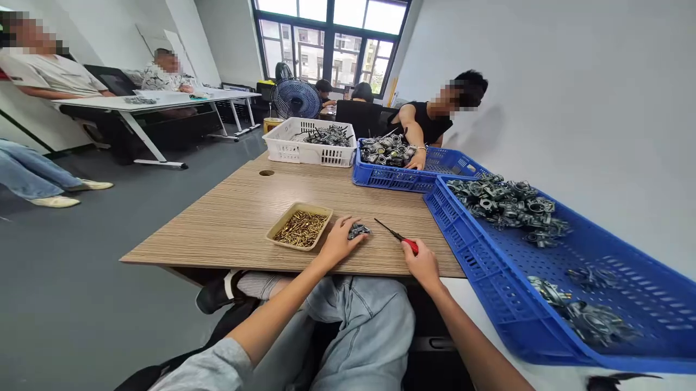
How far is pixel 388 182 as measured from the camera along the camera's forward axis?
0.74 metres

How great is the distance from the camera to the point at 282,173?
0.77 m

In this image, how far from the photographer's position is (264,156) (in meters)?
0.85

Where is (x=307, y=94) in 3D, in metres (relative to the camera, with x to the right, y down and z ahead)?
(-0.394, -1.181, 1.526)

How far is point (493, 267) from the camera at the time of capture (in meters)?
0.40

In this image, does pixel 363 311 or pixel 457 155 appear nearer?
pixel 363 311

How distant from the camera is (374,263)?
17.25 inches

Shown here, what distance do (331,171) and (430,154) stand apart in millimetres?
715

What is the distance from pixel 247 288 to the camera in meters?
0.49

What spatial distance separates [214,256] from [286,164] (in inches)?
23.20

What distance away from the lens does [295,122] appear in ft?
3.93

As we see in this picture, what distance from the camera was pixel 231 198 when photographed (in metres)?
0.57

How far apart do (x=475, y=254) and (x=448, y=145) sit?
49.95 inches

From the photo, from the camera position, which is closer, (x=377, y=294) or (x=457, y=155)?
(x=377, y=294)

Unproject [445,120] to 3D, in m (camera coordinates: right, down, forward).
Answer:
(0.631, -0.664, 1.160)

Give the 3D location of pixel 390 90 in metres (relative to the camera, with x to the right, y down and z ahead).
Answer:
(0.815, -2.884, 3.600)

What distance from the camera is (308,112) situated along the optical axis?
5.190ft

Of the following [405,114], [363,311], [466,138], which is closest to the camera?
[363,311]

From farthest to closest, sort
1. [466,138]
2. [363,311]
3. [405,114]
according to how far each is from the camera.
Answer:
[466,138]
[405,114]
[363,311]

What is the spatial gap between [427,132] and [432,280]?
50.33 inches

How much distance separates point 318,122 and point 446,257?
1.31 metres

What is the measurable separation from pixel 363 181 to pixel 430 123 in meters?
0.87

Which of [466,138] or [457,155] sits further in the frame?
[466,138]
